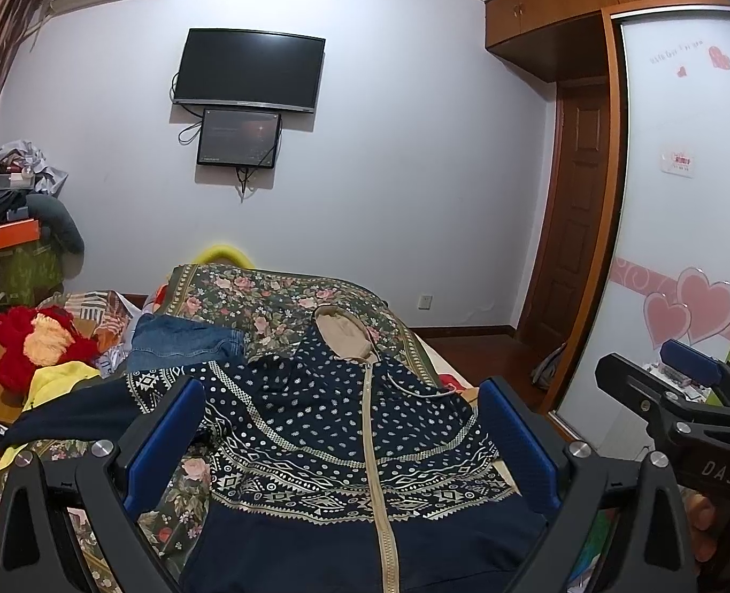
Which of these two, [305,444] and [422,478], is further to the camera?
[305,444]

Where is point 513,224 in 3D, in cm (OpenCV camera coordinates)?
(106.5, -50.1, 213.6)

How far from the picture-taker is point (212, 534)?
0.885ft

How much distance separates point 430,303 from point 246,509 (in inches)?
75.56

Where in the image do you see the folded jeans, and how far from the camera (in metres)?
(185,343), 0.589 metres

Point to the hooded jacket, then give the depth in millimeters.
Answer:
(340, 433), 485 millimeters

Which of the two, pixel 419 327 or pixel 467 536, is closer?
pixel 467 536

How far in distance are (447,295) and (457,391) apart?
1.524 m

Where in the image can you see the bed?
[287,289]

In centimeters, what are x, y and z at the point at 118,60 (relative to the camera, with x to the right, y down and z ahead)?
(-126.7, -124.2, 100.2)

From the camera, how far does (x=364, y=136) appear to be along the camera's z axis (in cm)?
161.5

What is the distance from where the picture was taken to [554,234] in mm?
2004

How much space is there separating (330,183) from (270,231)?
40.8cm

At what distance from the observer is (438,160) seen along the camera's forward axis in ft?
5.892

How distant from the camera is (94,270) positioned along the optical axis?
4.428 ft

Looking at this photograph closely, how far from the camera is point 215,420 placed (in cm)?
44.4

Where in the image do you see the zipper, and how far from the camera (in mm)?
(373, 455), 437 mm

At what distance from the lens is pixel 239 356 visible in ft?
1.859

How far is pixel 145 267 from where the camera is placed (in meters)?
1.463

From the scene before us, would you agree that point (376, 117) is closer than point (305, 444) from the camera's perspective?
No

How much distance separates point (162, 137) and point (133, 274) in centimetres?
75.0
